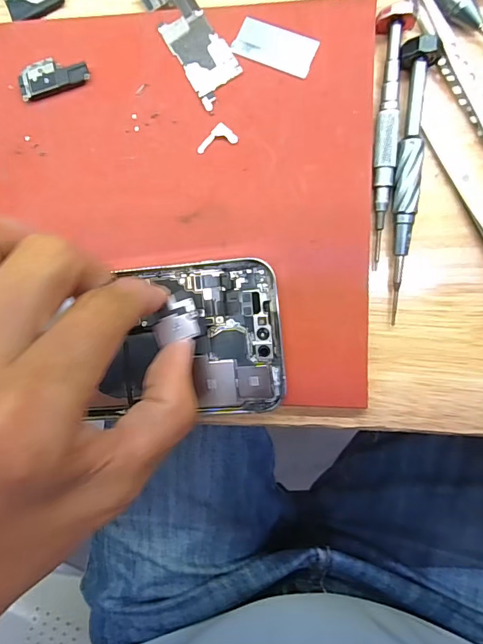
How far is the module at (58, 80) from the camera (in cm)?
21.4
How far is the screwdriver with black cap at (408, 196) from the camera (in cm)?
19.1
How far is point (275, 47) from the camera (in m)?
0.20
